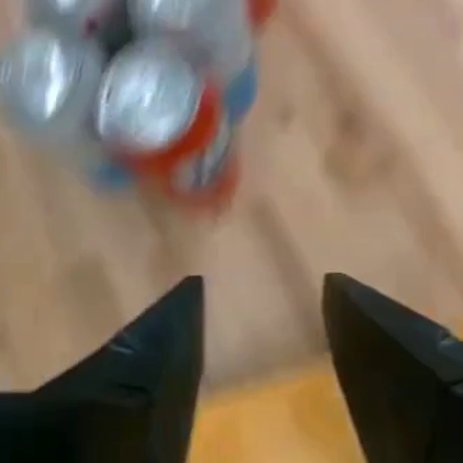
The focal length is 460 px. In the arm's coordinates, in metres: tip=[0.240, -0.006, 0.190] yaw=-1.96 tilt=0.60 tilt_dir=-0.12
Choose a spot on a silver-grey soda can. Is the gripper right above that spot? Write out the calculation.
Silver-grey soda can: pixel (74, 0)
Where the gripper would land: (301, 314)
Gap right in the picture ≈ -0.112 m
Gap up in the picture ≈ 0.162 m
Picture right, in the arm's axes = (cos(yaw), sin(yaw)) = (cos(-1.96), sin(-1.96)) = (-0.379, -0.925)
Picture up, in the arm's axes = (-sin(yaw), cos(yaw)) = (0.925, -0.379)
Move = gap right * picture right + gap up * picture up = -0.112 * (-0.379, -0.925) + 0.162 * (0.925, -0.379) = (0.192, 0.042) m
Target = tip + move = (0.240, -0.006) + (0.192, 0.042) = (0.432, 0.036) m
Length of the move = sqrt(0.192^2 + 0.042^2) = 0.197 m
Lined up (within 0.02 m)? 0.197 >= 0.02, so no
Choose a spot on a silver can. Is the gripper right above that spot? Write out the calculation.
Silver can: pixel (186, 4)
Where the gripper would land: (301, 314)
Gap right in the picture ≈ -0.049 m
Gap up in the picture ≈ 0.148 m
Picture right, in the arm's axes = (cos(yaw), sin(yaw)) = (cos(-1.96), sin(-1.96)) = (-0.379, -0.925)
Picture up, in the arm's axes = (-sin(yaw), cos(yaw)) = (0.925, -0.379)
Move = gap right * picture right + gap up * picture up = -0.049 * (-0.379, -0.925) + 0.148 * (0.925, -0.379) = (0.155, -0.011) m
Target = tip + move = (0.240, -0.006) + (0.155, -0.011) = (0.395, -0.017) m
Length of the move = sqrt(0.155^2 + (-0.011)^2) = 0.155 m
Lined up (within 0.02 m)? 0.155 >= 0.02, so no
